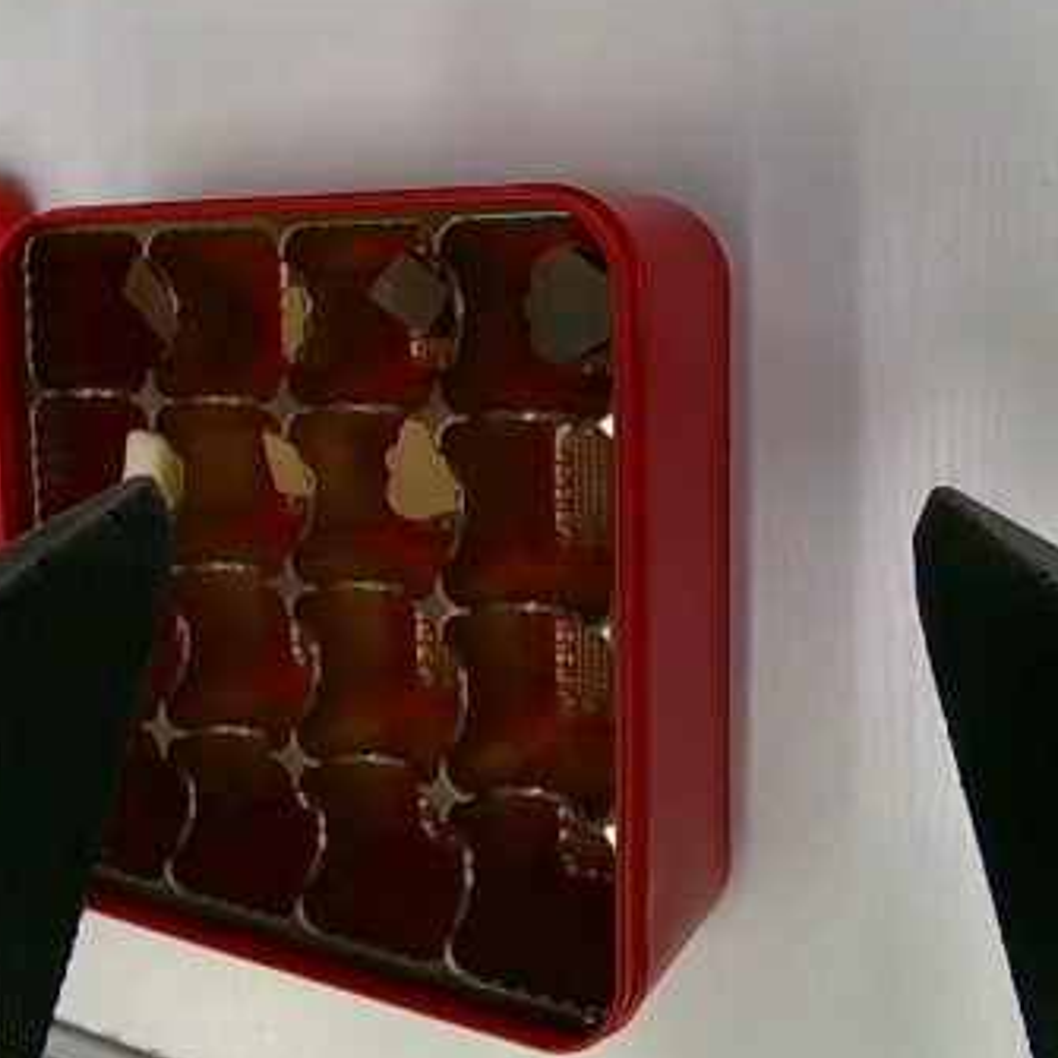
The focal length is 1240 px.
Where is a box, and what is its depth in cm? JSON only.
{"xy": [677, 557], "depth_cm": 26.3}
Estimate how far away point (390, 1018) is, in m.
0.353
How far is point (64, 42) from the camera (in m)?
0.383
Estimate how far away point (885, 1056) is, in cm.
28.7
